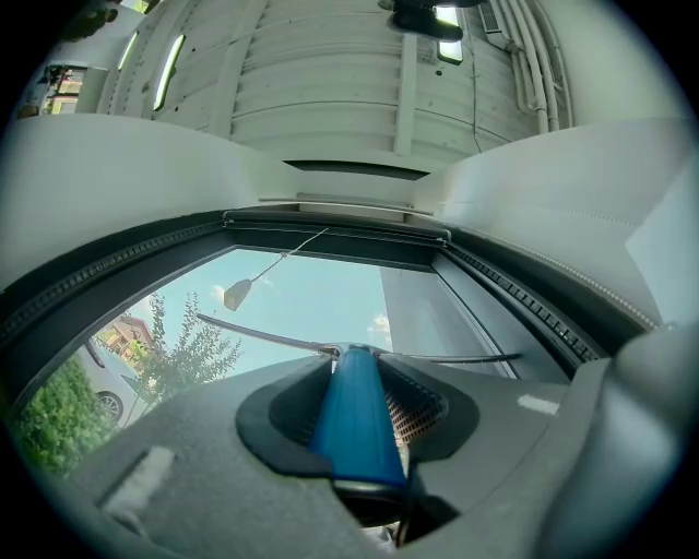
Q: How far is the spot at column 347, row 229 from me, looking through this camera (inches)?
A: 15.8 in.
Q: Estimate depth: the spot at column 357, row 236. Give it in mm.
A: 400 mm.
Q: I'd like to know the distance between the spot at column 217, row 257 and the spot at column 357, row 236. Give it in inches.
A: 16.7 in.
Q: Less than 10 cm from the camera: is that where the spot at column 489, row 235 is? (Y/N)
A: N.
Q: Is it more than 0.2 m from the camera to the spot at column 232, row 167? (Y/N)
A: Y.
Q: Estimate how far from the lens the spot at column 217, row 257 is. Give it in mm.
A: 418 mm.
